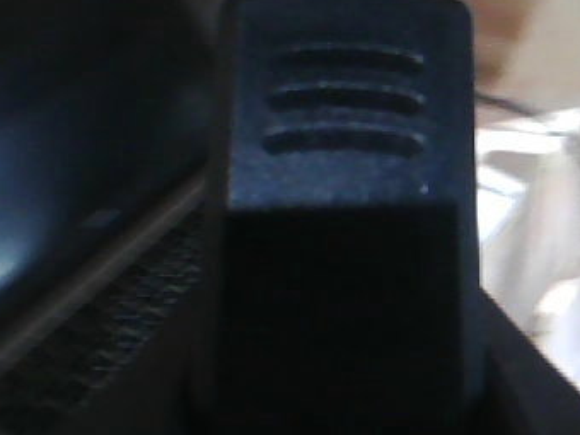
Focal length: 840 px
How far away does the point at (137, 179) sit from the point where this was shot in millimeters? Digits only.
Answer:
617
How far away does the point at (2, 260) sit from the point where this was shot in millimeters? Digits only.
Answer:
537
How far away does the stapler located at (343, 185) sit from the point where this was shot in millimeters? Digits only.
Answer:
96
How far away does the point at (295, 48) sit from the point where this was shot in millimeters? Digits only.
Answer:
100
How far away does the point at (144, 133) sit from the point where this was shot in millimeters? Digits only.
Answer:
629
